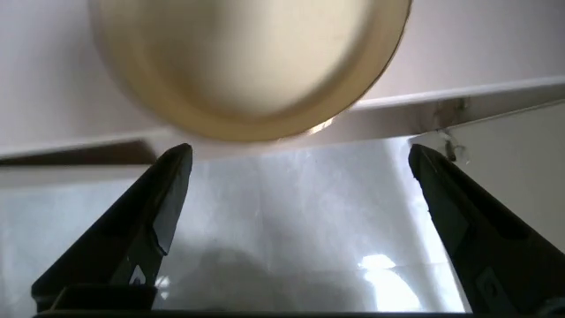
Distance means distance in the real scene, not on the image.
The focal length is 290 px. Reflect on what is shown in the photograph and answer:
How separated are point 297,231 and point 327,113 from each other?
428mm

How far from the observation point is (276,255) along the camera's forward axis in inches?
21.72

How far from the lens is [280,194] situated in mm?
553

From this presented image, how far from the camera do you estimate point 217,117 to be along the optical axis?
160mm

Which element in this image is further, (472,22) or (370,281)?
(370,281)

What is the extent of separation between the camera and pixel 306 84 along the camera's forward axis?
155mm

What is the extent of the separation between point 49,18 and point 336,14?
0.162m

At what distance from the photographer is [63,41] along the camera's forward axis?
0.165m

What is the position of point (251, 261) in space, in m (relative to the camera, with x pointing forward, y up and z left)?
(0.556, -0.200, 0.058)

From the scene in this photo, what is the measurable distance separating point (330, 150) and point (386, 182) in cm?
11.7

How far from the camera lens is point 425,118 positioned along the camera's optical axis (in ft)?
1.200

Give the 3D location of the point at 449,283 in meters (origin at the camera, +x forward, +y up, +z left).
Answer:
(0.524, -0.229, -0.305)

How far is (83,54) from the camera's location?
0.537 ft

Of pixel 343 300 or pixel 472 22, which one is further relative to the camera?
pixel 343 300

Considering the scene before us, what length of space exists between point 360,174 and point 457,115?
25.8 centimetres

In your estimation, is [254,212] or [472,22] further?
[254,212]

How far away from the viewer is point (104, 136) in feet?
0.531
